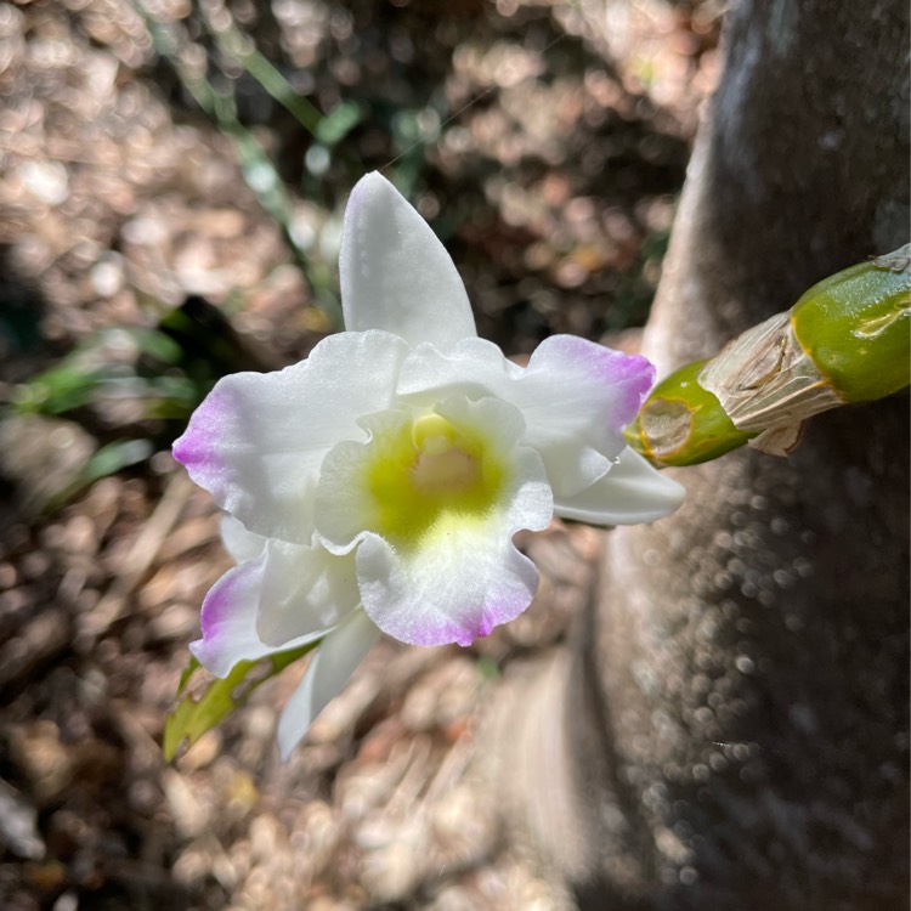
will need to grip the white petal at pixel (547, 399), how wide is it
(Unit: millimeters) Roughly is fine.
20
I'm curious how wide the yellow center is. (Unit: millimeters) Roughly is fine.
18
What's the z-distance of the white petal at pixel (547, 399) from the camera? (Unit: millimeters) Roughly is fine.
158
